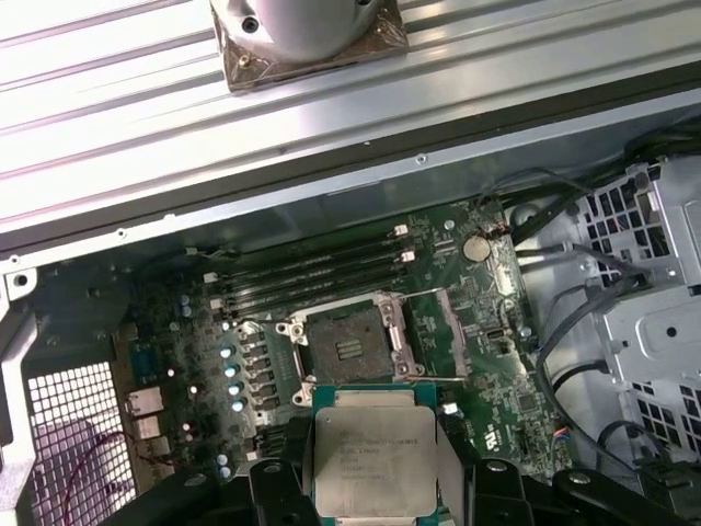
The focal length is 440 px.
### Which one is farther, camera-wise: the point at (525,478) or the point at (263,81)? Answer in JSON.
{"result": "point at (263,81)"}

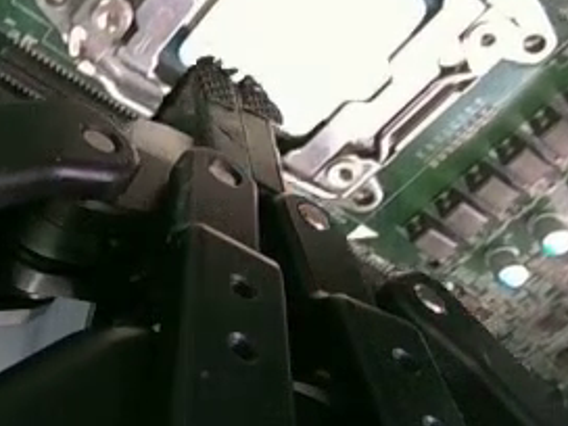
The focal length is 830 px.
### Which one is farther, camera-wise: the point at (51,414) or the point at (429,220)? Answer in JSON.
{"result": "point at (429,220)"}

